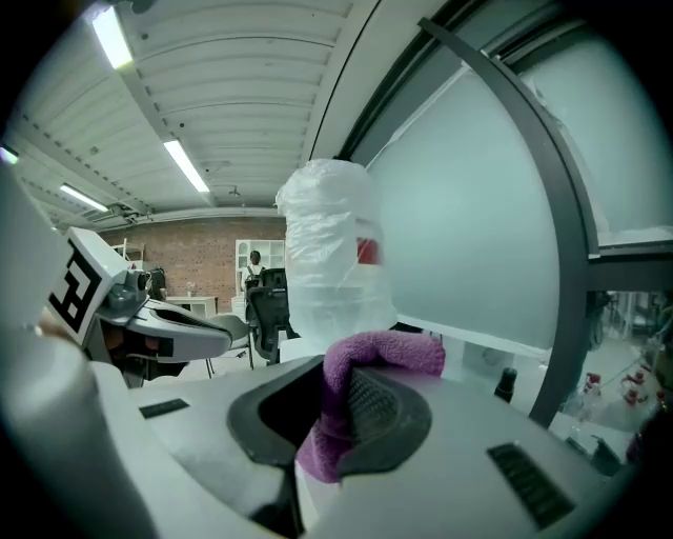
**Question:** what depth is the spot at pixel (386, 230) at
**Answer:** Approximately 1.072 m.

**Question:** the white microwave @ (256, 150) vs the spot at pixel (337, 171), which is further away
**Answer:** This image doesn't seem to have a white microwave in it.

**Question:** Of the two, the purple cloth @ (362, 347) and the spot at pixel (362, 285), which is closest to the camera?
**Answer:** That's the purple cloth @ (362, 347).

